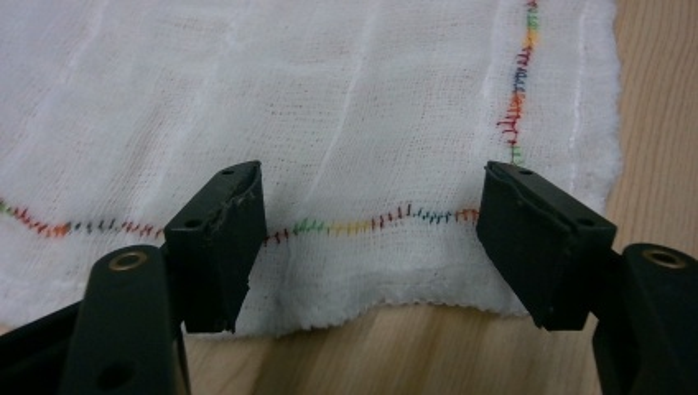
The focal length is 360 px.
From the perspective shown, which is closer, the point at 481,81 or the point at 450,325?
the point at 450,325

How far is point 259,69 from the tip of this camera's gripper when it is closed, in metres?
0.067

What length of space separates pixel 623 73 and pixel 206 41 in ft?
0.514

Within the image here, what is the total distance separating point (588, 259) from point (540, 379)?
5.1 cm

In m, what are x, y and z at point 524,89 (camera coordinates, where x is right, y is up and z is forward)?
(0.057, 0.035, 0.115)

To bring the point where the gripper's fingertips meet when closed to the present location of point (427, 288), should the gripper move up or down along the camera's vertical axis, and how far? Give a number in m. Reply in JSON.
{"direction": "down", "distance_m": 0.022}

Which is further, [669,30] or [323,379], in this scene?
[669,30]

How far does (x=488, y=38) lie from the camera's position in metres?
0.125

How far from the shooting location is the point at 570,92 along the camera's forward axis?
4.56 inches

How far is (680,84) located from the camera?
0.409 ft

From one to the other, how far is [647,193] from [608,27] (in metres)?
0.066

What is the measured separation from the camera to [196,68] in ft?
0.438

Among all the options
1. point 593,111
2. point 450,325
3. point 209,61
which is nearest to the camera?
point 450,325

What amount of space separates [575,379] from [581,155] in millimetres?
63

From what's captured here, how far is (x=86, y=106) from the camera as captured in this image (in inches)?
5.23

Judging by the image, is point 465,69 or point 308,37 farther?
point 308,37

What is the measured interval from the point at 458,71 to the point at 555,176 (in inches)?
1.84

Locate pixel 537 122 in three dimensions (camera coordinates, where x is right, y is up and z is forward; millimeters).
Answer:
(58, 23, 109)

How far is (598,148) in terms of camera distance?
10.4cm

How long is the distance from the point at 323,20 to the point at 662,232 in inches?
5.42

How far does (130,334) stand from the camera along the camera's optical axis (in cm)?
5.3

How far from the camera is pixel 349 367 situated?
100 millimetres

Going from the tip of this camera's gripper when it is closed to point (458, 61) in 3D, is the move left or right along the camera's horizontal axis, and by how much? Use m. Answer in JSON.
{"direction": "right", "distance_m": 0.028}

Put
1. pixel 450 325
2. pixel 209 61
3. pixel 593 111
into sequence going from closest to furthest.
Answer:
pixel 450 325, pixel 593 111, pixel 209 61

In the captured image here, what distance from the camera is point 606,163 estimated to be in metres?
0.105

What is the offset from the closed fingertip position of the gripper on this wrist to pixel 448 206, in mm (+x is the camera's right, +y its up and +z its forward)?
(18, 0, -13)

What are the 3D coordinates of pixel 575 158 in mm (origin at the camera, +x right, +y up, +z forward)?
(66, 11, 103)
